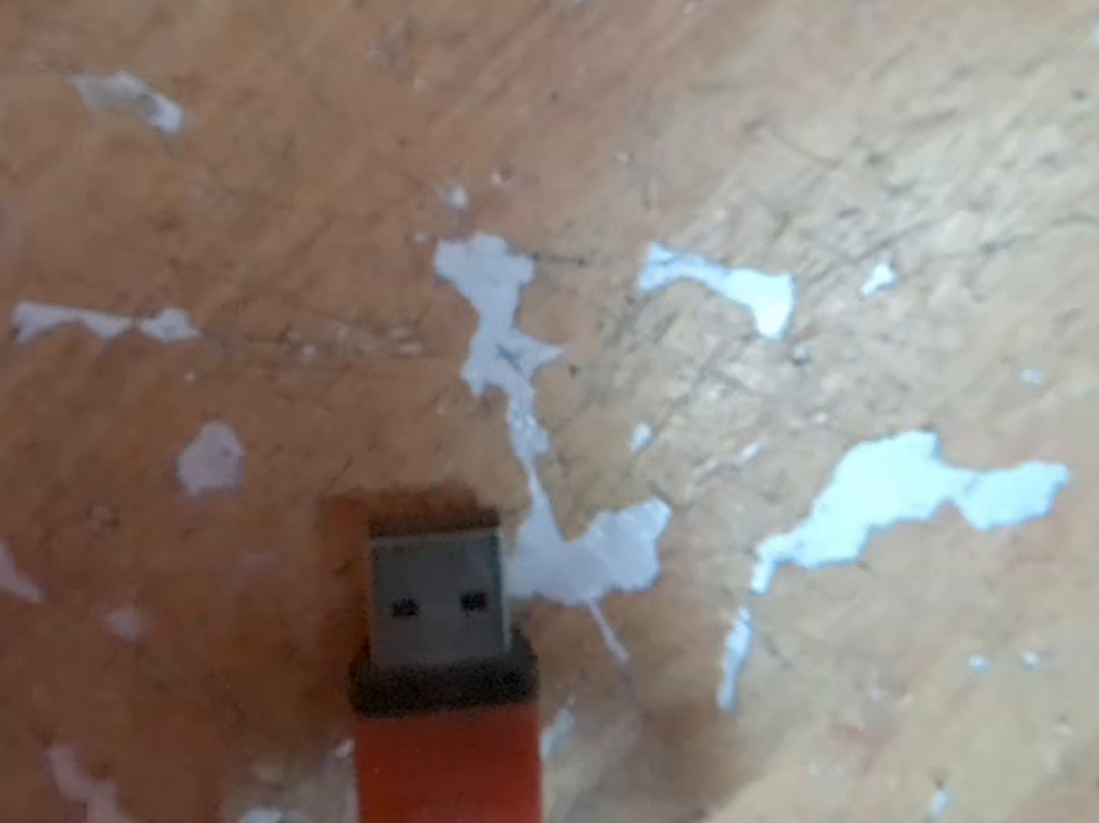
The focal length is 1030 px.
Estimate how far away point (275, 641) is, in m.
0.09
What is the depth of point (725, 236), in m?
0.09
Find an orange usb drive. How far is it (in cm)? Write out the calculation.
Position in the image: (442, 673)
Edges: (358, 795), (540, 788)
Size in the image = √((540 - 358)² + (795 - 788)²) = 182 px
Physical size ≈ 1.6 cm
Distance from the camera = focal length × physical size / size in the image = 1030 × 1.6 / 182 = 9.1 cm
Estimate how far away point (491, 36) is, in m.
0.08
